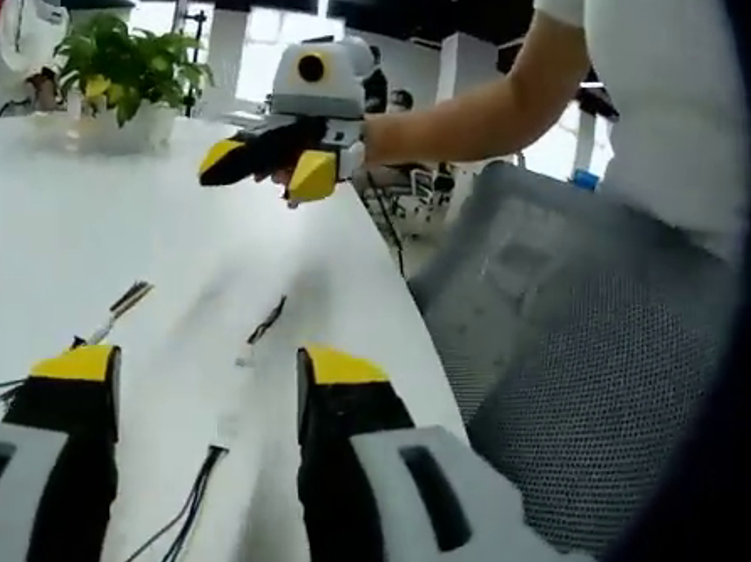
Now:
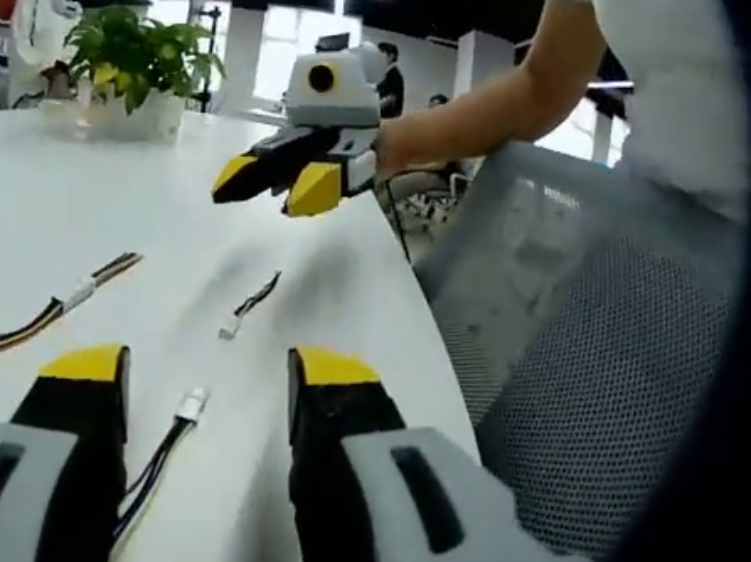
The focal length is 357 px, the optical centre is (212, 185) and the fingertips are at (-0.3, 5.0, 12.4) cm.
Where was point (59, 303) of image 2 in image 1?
[83, 341]
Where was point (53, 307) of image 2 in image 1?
[75, 344]
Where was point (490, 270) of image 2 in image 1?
[480, 286]
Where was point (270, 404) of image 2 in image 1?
[277, 410]
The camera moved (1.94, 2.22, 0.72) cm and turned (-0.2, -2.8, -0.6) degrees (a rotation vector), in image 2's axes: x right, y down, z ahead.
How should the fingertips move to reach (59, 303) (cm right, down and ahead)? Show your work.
Match in image 1: (83, 341)
Lens distortion: noticeable, but triangulation still works here
Corrected for the turn = (83, 341) rotated by (0.2, 2.8, 0.6) degrees = (101, 336)
Disparity in x = 101 − 59 = 42 px
Pixels from centre = 101 − 212 = -111 px
Depth = (focal length × move right − pixels from centre × move ahead) ÷ disparity = (357 × 1.94 − (-111) × 0.72) ÷ 42 = (692.58 − (-79.92)) ÷ 42 = 772.5 ÷ 42 = 18.4 cm
Right of the camera ≈ -8.8 cm
Down from the camera ≈ 6.8 cm
From the fingertips = (right, down, depth) − fingertips = (-8.8, 6.8, 18.4) − (-0.3, 5.0, 12.4) = (-8.5, 1.8, 6.0) cm
Would the fingertips close on that exact spot? no
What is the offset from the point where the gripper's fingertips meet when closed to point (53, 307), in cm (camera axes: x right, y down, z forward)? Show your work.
Match in image 1: (75, 344)
Lens distortion: noticeable, but triangulation still works here
Corrected for the turn = (75, 344) rotated by (0.2, 2.8, 0.6) degrees = (93, 338)
Disparity in x = 93 − 53 = 40 px
Pixels from centre = 93 − 212 = -119 px
Depth = (focal length × move right − pixels from centre × move ahead) ÷ disparity = (357 × 1.94 − (-119) × 0.72) ÷ 40 = (692.58 − (-85.68)) ÷ 40 = 778.26 ÷ 40 = 19.5 cm
Right of the camera ≈ -9.8 cm
Down from the camera ≈ 7.5 cm
From the fingertips = (right, down, depth) − fingertips = (-9.8, 7.5, 19.5) − (-0.3, 5.0, 12.4) = (-9.5, 2.5, 7.1) cm
Would the fingertips close on that exact spot? no
